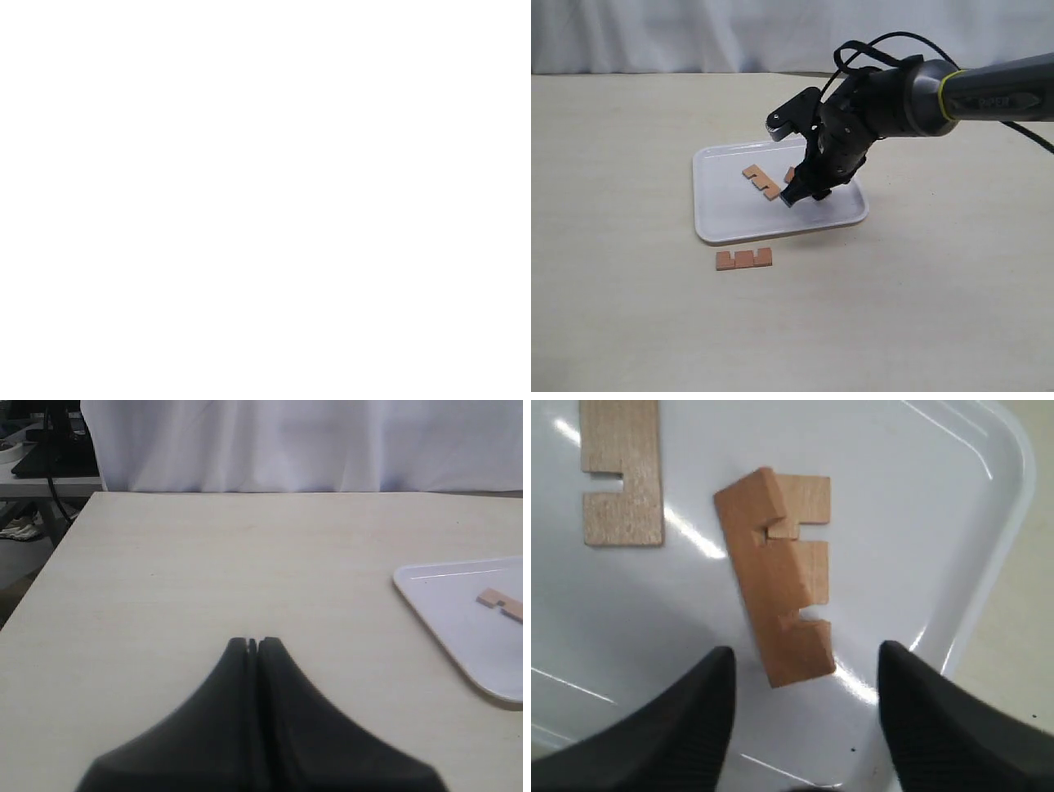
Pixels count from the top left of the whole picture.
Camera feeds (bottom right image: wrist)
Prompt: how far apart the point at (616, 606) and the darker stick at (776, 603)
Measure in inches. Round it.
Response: About 2 in, straight-line.

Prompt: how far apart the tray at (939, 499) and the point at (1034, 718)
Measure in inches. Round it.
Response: About 5 in, straight-line.

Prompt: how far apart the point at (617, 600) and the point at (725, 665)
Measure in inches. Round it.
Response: About 3 in, straight-line.

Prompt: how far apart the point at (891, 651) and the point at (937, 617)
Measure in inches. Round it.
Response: About 3 in, straight-line.

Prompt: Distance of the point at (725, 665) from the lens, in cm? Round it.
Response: Approximately 11 cm.

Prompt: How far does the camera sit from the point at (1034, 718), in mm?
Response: Around 196 mm.

